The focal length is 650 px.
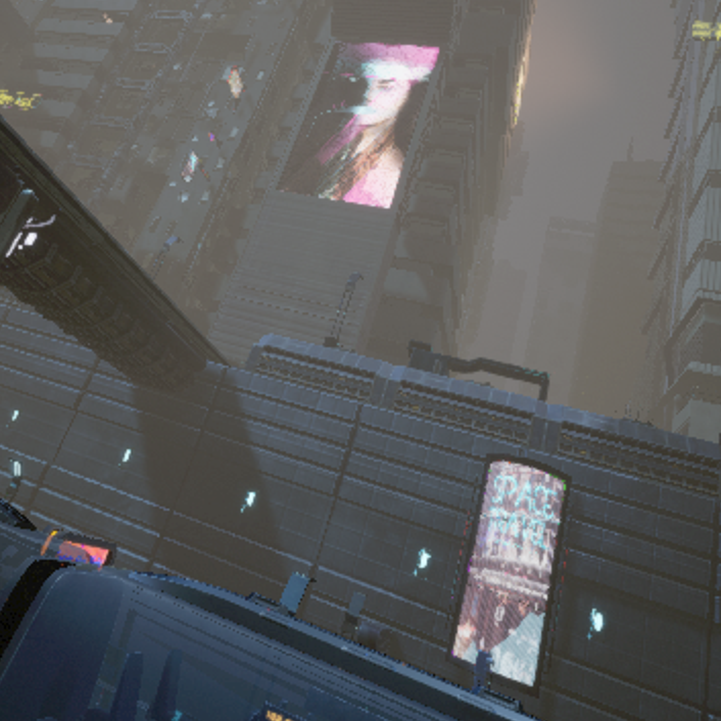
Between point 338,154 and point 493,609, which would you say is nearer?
point 493,609

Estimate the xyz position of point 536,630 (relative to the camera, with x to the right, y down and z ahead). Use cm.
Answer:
(534, 825, 2333)

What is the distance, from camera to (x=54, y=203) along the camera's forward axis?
54.7ft

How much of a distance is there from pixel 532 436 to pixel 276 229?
77.7ft

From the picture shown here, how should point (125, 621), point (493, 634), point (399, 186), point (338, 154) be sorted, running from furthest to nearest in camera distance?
1. point (338, 154)
2. point (399, 186)
3. point (125, 621)
4. point (493, 634)

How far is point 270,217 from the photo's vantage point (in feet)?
141

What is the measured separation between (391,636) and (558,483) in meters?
7.63

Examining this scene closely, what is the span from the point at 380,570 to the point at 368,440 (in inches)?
175

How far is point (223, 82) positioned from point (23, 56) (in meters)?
18.7

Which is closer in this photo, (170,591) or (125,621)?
(170,591)

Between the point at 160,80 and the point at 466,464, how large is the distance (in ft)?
132

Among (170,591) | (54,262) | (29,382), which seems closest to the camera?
(170,591)

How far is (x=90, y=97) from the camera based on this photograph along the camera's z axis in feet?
161

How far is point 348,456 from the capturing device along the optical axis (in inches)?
1028

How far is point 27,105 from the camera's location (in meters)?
48.1

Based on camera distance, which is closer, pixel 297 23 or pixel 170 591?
pixel 170 591

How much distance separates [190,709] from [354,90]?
50494 millimetres

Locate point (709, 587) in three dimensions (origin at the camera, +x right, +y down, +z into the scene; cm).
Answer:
(1047, 662, 2297)

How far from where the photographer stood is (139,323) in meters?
22.7

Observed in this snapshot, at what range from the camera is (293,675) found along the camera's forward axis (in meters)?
23.6

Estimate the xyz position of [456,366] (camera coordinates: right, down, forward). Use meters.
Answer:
(4.04, 0.05, 29.86)

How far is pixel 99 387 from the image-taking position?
2808 cm

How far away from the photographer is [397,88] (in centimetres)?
6531
